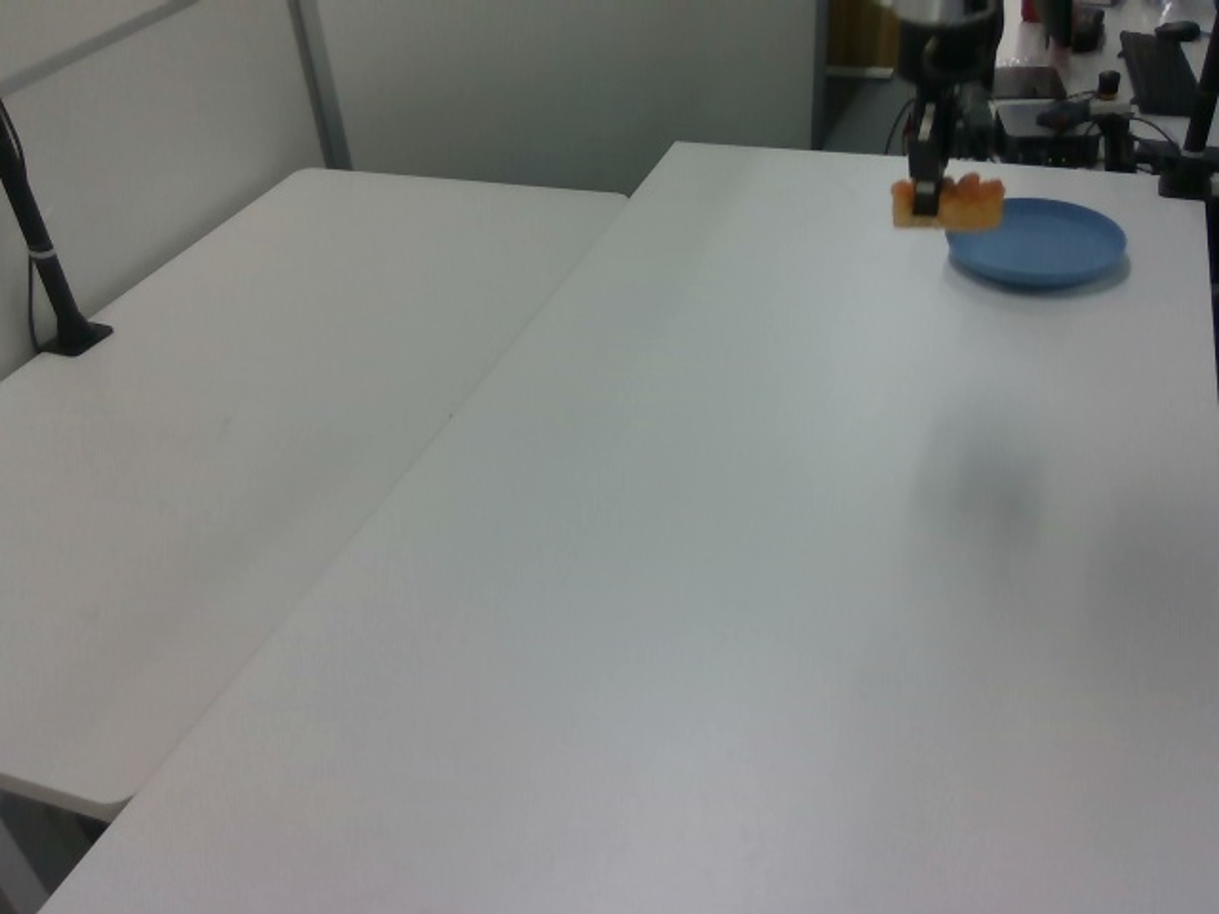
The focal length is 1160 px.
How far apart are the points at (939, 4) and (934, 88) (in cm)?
7.3
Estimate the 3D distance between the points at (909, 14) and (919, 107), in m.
0.081
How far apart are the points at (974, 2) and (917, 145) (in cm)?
12.4
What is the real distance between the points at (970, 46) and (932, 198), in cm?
14.4
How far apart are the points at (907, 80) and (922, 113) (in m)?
0.032
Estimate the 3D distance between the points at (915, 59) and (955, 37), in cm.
3.8
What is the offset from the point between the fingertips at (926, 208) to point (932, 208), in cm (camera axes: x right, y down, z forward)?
0.0, 0.4, -1.9
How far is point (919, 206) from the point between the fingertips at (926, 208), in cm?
2.1
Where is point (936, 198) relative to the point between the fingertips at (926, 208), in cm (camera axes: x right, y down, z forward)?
0.3, -0.5, -2.1
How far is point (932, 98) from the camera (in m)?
1.031
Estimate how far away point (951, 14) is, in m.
0.983
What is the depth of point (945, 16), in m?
0.985
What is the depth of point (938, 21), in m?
1.000
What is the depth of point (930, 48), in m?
1.010
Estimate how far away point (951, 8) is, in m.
0.981
